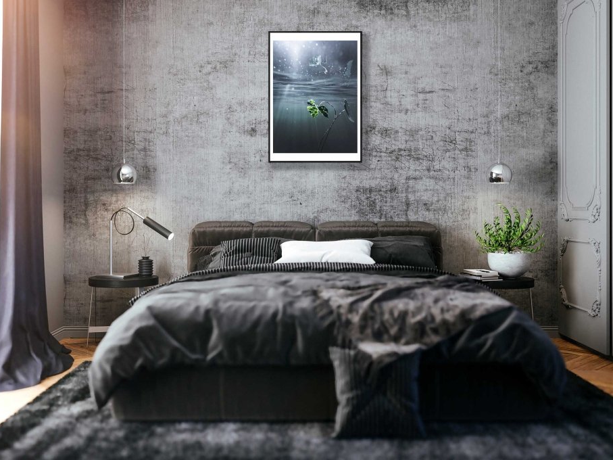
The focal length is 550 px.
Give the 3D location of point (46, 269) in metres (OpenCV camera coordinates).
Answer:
(-1.98, 0.30, 4.16)

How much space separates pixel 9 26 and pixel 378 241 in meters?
2.79

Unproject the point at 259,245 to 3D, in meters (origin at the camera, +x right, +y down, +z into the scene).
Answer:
(-0.35, 0.12, 4.00)

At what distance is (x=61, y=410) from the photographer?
8.62 feet

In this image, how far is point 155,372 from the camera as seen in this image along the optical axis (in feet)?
7.98

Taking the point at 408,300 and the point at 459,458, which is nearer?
the point at 459,458

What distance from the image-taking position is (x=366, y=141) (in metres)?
4.54

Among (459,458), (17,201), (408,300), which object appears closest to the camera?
(459,458)

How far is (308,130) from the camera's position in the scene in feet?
14.8

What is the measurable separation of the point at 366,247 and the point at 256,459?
2.05 m

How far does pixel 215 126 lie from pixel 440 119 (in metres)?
1.86

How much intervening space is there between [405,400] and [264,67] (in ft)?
10.3

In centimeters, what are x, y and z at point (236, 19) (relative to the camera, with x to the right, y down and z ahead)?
(-58, -174, 451)

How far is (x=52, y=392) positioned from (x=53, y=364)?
0.55m

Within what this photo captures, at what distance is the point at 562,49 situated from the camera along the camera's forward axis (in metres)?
4.45

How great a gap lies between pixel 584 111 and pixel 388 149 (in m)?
1.48

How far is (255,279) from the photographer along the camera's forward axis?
2.93 meters

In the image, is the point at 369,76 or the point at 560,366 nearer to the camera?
the point at 560,366

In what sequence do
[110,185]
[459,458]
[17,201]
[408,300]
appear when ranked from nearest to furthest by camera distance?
[459,458] < [408,300] < [17,201] < [110,185]

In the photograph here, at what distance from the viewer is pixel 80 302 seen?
176 inches

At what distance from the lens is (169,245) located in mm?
4513

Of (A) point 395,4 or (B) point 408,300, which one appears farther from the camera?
(A) point 395,4

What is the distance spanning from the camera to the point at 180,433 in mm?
2321
